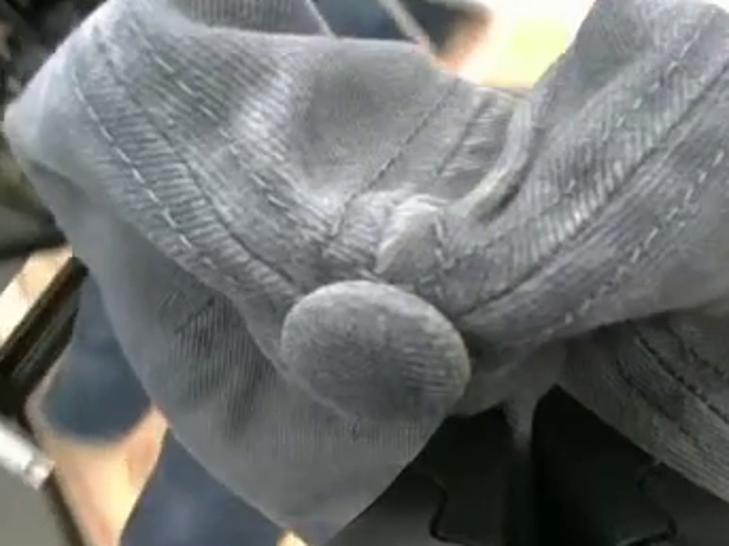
Could you tell me whether the top button would fit into a gap 13 millimetres wide? (yes/no) -> No.
Range to the top button (mm)? No need to be exact. Spell it out. -> Eighty millimetres.
